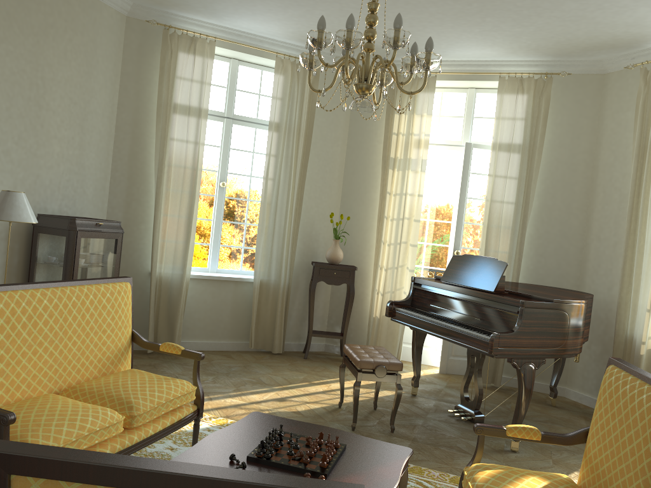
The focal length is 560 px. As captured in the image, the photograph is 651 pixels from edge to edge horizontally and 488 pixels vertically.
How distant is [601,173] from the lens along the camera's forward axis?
5932 millimetres

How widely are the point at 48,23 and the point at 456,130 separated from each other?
4.48m

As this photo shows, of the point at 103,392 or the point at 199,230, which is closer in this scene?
the point at 103,392

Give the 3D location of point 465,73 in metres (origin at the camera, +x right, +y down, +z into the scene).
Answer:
(1.57, -1.92, 6.33)

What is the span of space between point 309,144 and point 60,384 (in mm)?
4261

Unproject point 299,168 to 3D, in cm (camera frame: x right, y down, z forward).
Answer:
(-31, -89, 657)

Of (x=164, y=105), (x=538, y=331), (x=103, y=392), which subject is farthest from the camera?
(x=164, y=105)

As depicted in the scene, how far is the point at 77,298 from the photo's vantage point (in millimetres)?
3066

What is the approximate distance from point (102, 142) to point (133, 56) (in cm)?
97

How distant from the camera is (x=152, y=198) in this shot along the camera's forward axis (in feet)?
19.9

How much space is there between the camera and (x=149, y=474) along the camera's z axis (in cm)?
95

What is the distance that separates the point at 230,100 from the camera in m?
6.64

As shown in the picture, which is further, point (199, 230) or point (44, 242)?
point (199, 230)

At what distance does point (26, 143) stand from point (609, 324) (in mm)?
5769

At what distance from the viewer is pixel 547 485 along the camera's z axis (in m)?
2.29

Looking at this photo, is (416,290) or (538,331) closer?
(538,331)

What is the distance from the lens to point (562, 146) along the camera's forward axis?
242 inches

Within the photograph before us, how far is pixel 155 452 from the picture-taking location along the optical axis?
354 cm

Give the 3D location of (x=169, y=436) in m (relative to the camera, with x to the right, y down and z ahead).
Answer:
(-1.06, 1.31, 3.82)

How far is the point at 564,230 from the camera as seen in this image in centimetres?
613

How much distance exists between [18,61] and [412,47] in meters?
3.54

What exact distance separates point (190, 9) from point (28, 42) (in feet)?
5.37

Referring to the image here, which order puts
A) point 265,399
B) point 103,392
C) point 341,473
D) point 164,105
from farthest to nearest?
point 164,105 > point 265,399 > point 103,392 > point 341,473
